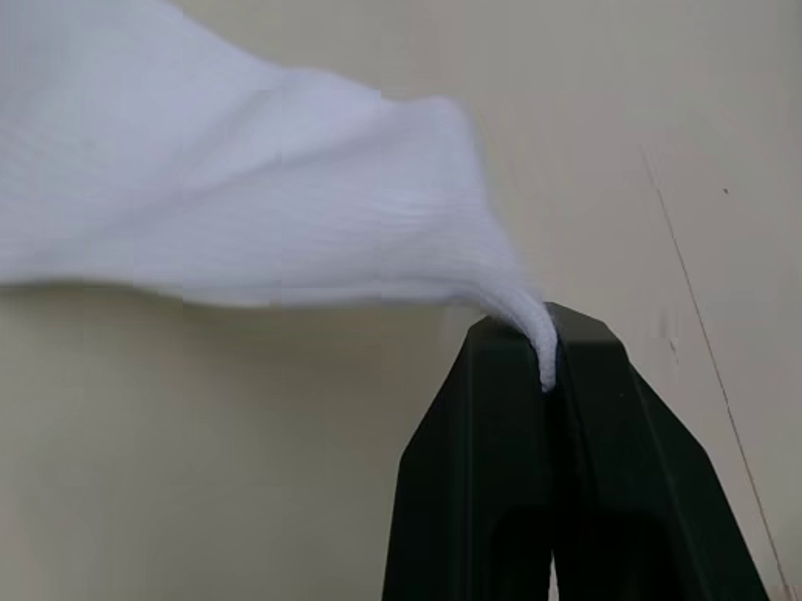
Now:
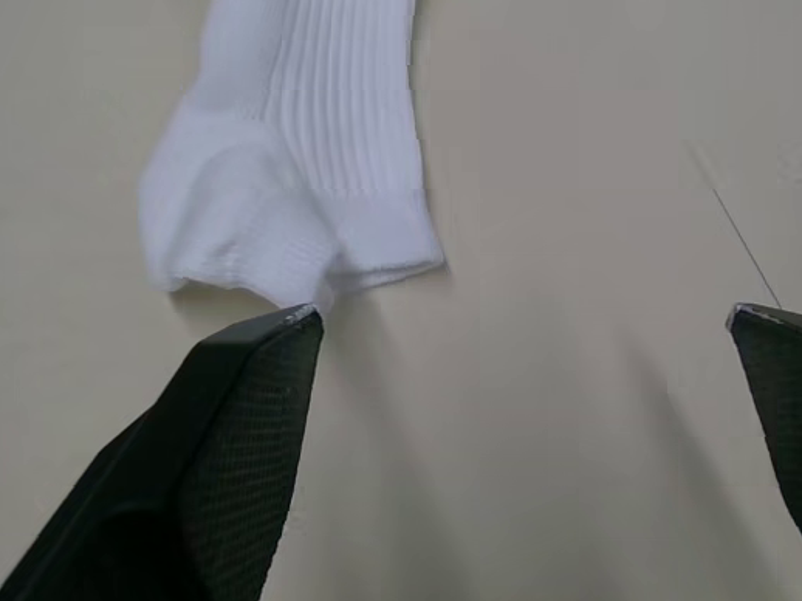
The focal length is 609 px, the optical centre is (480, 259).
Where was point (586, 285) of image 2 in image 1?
[540, 228]
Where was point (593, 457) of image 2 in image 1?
hidden
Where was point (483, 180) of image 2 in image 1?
[467, 117]
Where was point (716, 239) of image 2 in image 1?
[638, 207]
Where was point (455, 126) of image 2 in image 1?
[448, 61]
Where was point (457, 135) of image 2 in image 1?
[448, 70]
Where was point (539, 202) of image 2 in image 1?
[511, 147]
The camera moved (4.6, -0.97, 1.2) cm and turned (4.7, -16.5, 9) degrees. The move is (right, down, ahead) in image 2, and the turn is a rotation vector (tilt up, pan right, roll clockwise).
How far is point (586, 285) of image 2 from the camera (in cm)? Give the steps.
In image 1: (540, 228)
Lens distortion: small
With the camera's turn undone = (540, 228) rotated by (-4.7, 16.5, -9) degrees = (725, 254)
Disparity in x = 725 − 586 = 139 px
Pixels from centre = 725 − 480 = 245 px
Depth = (focal length × move right − pixels from centre × move ahead) ÷ disparity = (609 × 4.6 − 245 × 1.2) ÷ 139 = (2801.4 − 294) ÷ 139 = 2507.4 ÷ 139 = 18.0 cm
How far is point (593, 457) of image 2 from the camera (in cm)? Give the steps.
In image 1: hidden, so can't triangulate
Depth ≈ 16.1 cm
